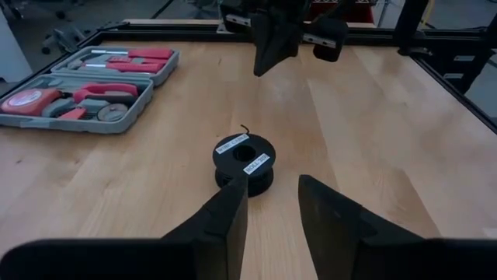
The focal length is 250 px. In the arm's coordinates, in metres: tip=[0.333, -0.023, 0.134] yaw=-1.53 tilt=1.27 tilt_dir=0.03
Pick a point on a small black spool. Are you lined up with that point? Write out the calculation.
Small black spool: at (231, 160)
Spot straight below the gripper: below the picture
Error right in the picture: about -0.027 m
Error up in the picture: about 0.123 m
Picture right, in the arm's axes = (cos(yaw), sin(yaw)) = (cos(-1.53), sin(-1.53)) = (0.041, -0.999)
Picture up, in the arm's axes = (-sin(yaw), cos(yaw)) = (0.999, 0.041)
Move = error right * picture right + error up * picture up = -0.027 * (0.041, -0.999) + 0.123 * (0.999, 0.041) = (0.122, 0.032) m
Goal = tip + move = (0.333, -0.023) + (0.122, 0.032) = (0.455, 0.009) m
Distance to move = sqrt(0.122^2 + 0.032^2) = 0.126 m
Lined up (within 0.02 m)? 0.126 >= 0.02, so no
